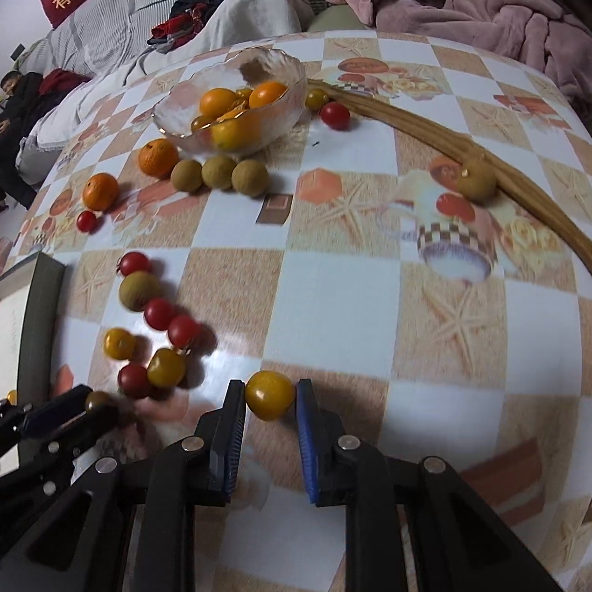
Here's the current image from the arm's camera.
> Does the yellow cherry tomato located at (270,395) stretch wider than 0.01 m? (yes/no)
yes
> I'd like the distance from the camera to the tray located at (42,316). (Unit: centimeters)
19.9 cm
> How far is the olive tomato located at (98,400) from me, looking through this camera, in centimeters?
14.8 cm
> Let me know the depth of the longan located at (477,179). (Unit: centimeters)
12.0 cm
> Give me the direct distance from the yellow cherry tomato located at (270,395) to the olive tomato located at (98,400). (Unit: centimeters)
11.4 cm
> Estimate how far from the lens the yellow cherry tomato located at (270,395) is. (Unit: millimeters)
109 mm
